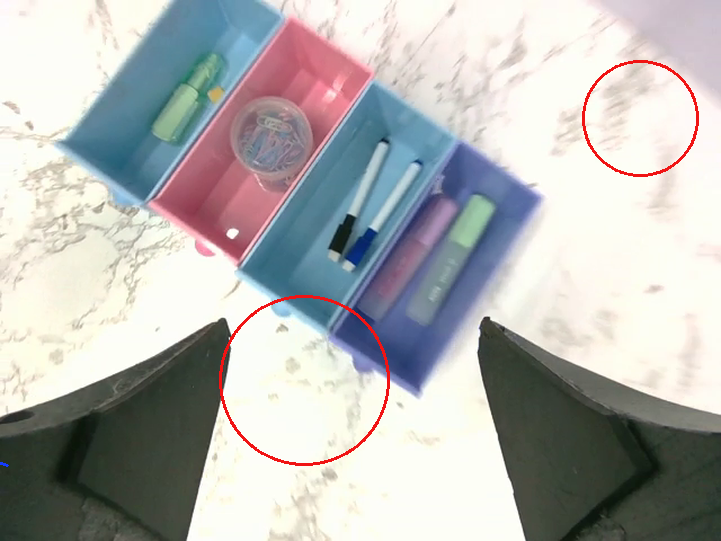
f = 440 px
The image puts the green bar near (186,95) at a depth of 36cm.
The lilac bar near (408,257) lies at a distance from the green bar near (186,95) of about 22cm.
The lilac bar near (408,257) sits 36cm from the camera.
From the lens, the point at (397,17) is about 39cm away.
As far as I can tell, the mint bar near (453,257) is 36cm from the camera.
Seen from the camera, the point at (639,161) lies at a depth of 39cm.
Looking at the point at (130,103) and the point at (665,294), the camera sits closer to the point at (130,103).
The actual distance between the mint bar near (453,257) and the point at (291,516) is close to 25cm.
